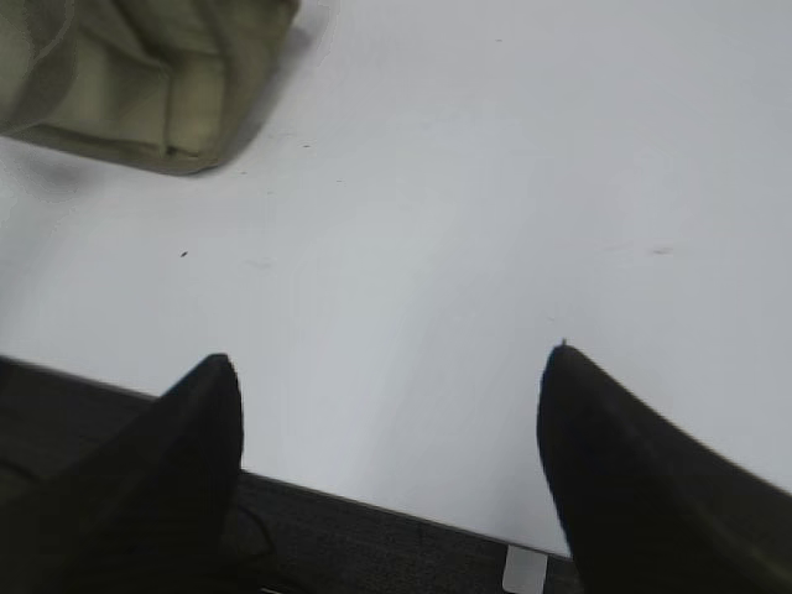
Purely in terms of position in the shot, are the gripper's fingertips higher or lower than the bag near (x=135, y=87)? lower
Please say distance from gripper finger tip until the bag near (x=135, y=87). 32.0 cm
